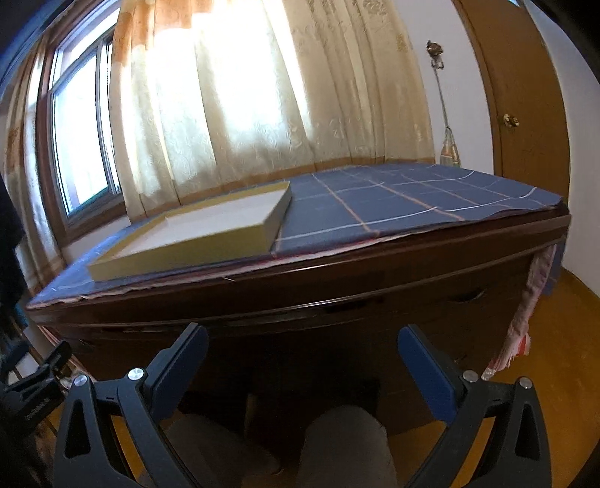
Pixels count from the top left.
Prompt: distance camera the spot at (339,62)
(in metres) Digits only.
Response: 0.50

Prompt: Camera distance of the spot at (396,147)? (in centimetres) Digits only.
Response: 65

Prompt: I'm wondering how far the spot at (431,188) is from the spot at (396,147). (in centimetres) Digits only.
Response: 41

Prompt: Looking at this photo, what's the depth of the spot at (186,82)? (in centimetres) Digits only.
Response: 50

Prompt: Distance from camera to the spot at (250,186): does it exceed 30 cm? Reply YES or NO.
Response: YES

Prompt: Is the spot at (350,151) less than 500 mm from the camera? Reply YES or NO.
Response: NO

